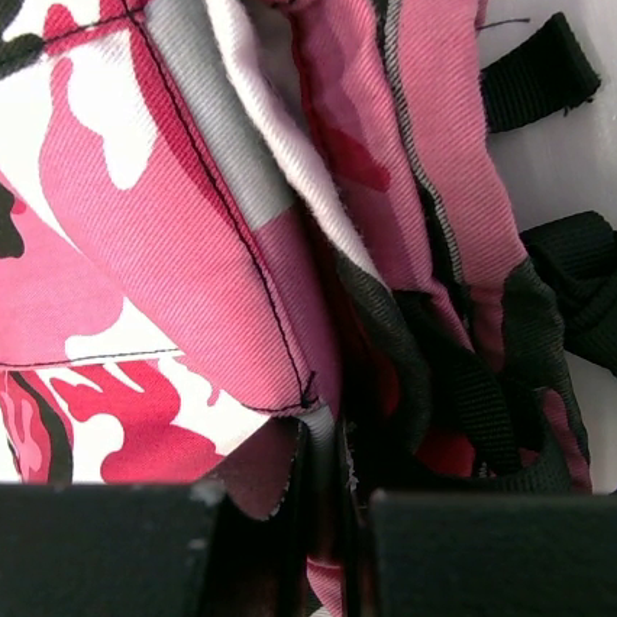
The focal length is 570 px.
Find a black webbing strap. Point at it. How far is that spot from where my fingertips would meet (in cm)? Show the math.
Where the fingertips would meet: at (323, 390), depth ≈ 14.9 cm
Black webbing strap: at (545, 77), depth ≈ 11.2 cm
Ahead = object depth − fingertip depth = 11.2 − 14.9 = -3.7 cm
Right of the fingertips ≈ 4.5 cm
Down from the fingertips ≈ -6.7 cm
Total distance = √(ahead² + right² + down²) = √((-3.7)² + 4.5² + (-6.7)²) = 8.9 cm
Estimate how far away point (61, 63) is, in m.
0.095
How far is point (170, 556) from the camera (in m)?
0.035
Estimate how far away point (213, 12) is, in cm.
9.3
